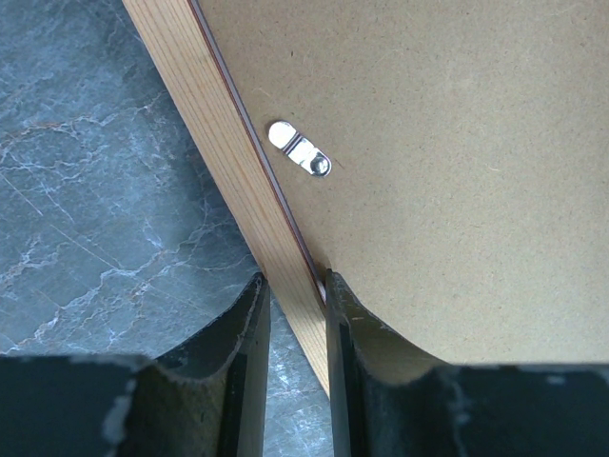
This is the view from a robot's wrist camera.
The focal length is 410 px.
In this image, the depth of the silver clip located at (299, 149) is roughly 13.6 centimeters.
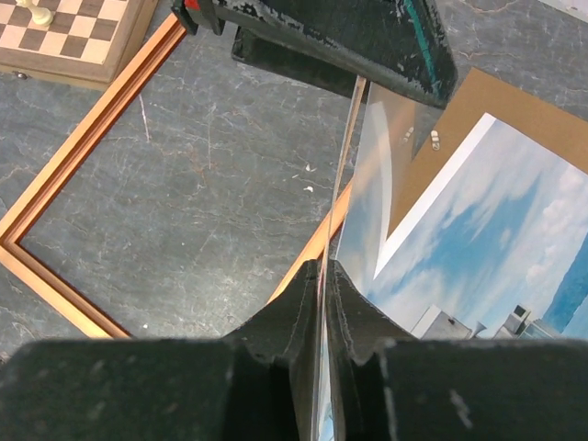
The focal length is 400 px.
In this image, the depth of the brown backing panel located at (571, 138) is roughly 40.9 centimeters.
